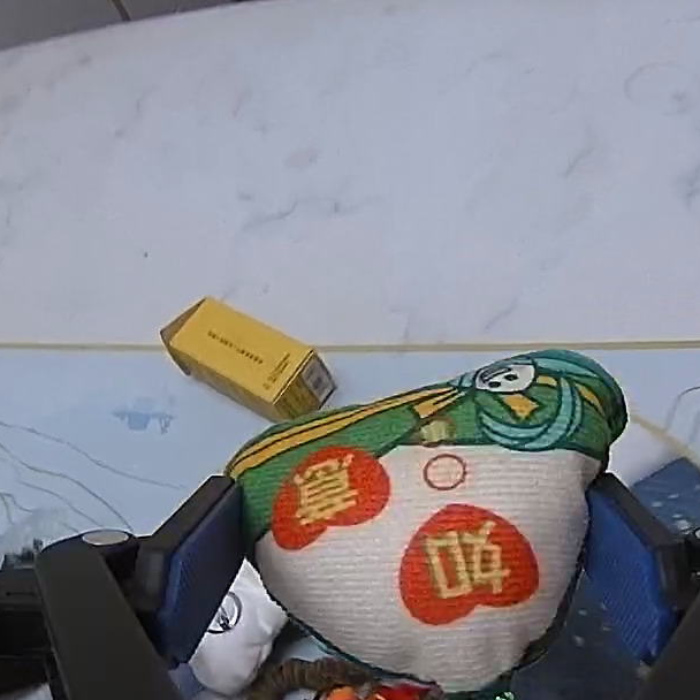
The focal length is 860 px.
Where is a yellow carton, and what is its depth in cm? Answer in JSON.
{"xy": [256, 365], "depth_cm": 36.7}
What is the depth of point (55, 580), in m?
0.082
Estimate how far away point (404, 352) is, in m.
0.391
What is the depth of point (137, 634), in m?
0.073
